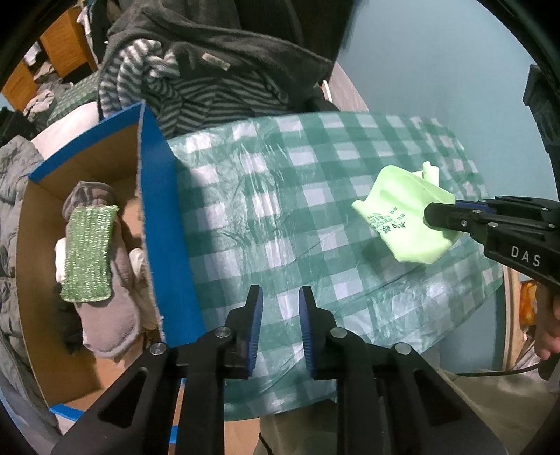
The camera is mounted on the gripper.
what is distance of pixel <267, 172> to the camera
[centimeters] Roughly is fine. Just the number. 27
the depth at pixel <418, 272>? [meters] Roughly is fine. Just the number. 0.25
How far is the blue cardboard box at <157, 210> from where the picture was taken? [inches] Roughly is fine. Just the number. 6
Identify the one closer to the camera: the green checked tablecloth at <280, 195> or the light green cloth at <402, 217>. light green cloth
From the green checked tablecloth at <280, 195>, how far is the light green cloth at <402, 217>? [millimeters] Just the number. 146
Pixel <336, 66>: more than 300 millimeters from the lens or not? Yes
